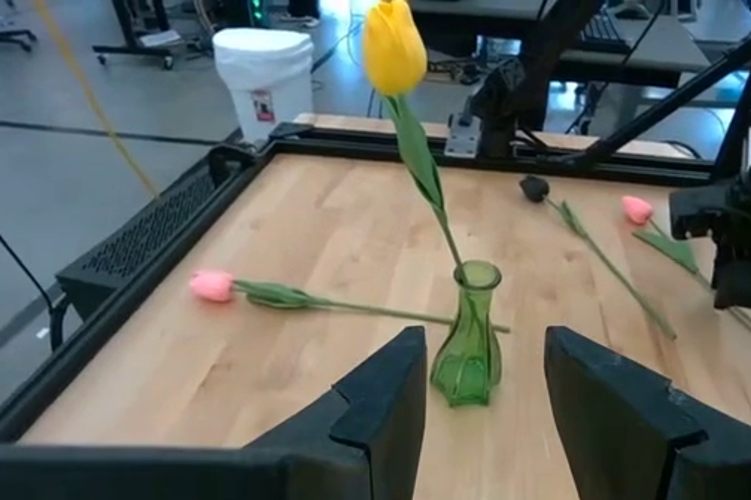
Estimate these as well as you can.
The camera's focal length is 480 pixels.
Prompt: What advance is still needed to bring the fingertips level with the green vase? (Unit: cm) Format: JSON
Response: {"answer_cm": 26.7}

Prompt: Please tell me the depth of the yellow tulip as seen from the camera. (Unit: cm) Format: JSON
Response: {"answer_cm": 23.5}

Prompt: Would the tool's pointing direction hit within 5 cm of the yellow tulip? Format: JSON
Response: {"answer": false}

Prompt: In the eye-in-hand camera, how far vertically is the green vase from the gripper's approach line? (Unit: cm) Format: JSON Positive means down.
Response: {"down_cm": 16.0}

